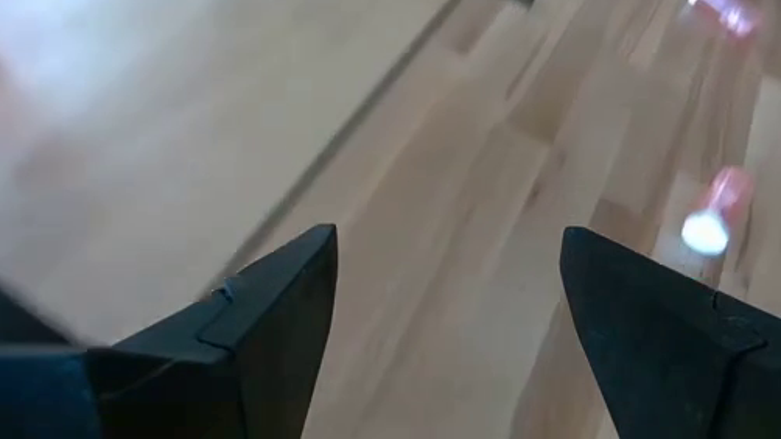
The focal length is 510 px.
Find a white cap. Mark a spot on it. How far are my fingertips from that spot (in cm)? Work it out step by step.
Where the fingertips would meet: at (460, 251), depth: about 11.0 cm
White cap: at (707, 231), depth: about 31.9 cm
Forward = object depth - fingertip depth = 31.9 - 11.0 = 20.9 cm
Right of the fingertips: about 17.7 cm
Down from the fingertips: about 2.4 cm
Total distance = sqrt(forward^2 + right^2 + down^2) = sqrt(20.9^2 + 17.7^2 + 2.4^2) = 27.5 cm
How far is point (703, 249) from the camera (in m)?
0.325
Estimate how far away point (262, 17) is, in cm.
20.0
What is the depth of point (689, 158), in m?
0.369
